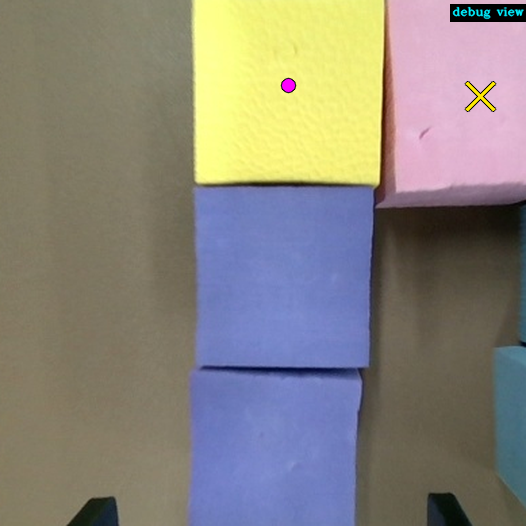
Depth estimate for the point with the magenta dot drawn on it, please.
166 mm.
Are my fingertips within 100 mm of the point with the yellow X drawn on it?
No.
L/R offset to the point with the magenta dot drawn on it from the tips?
5 mm right.
